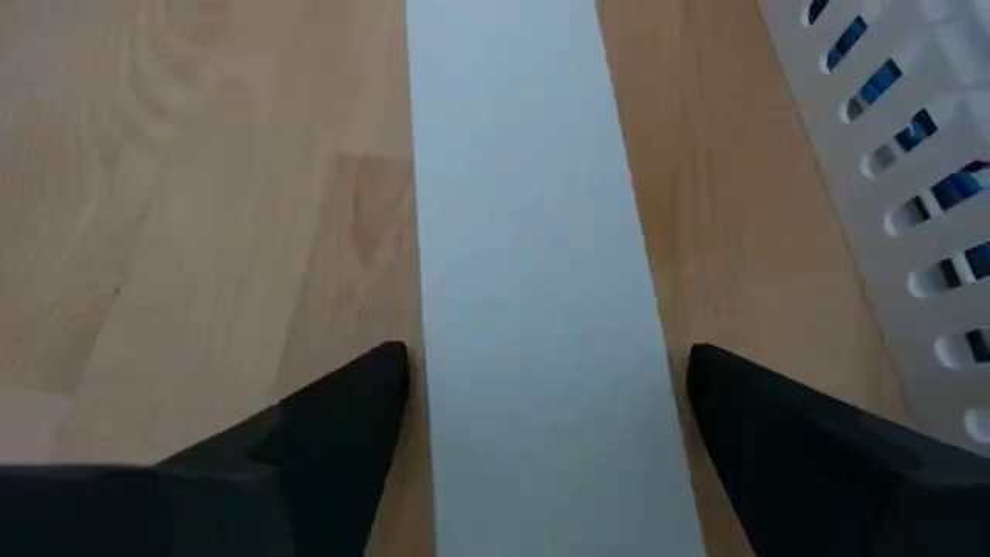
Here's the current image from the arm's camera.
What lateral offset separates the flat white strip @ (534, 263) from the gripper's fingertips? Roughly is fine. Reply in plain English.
Best guess: 3mm to the left.
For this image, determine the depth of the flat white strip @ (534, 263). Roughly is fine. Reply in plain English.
Depth: 116mm.
